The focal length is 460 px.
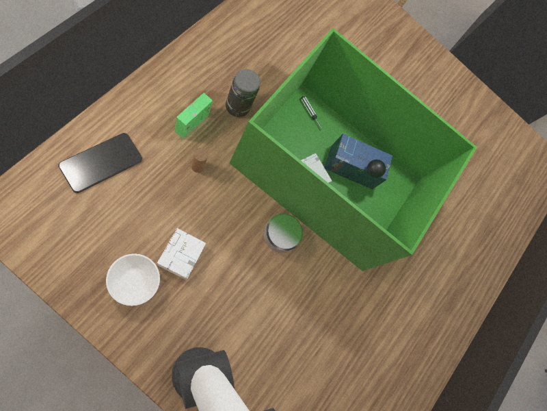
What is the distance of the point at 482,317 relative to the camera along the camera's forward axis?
1133 mm

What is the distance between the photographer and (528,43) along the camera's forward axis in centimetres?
202.6

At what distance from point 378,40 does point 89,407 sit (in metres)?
1.520

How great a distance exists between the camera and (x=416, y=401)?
1033 mm

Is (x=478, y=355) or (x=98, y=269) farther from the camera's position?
(x=478, y=355)

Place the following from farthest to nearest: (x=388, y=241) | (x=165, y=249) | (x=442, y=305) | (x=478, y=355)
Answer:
(x=442, y=305) → (x=478, y=355) → (x=165, y=249) → (x=388, y=241)

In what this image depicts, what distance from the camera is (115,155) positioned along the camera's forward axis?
3.289 ft

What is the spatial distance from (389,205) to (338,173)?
151mm

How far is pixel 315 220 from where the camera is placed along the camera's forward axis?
1.026 meters

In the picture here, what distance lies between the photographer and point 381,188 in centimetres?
115.7

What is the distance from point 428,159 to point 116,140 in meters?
0.721

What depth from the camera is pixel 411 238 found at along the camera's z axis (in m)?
0.932

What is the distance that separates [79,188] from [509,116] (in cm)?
116.7

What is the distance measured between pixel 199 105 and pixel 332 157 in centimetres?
32.8

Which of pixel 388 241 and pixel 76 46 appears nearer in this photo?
pixel 388 241

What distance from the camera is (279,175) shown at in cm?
96.3

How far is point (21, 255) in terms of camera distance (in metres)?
0.909

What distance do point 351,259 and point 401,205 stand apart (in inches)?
8.04

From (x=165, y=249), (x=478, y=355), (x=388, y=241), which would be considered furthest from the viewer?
(x=478, y=355)

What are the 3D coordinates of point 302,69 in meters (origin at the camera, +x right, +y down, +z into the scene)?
(0.061, -0.286, 0.977)

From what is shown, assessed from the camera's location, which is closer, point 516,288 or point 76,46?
point 76,46

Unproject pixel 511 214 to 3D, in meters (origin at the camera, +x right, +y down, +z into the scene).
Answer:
(0.637, 0.023, 1.241)

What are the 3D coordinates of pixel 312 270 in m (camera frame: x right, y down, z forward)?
(0.090, 0.149, 1.055)
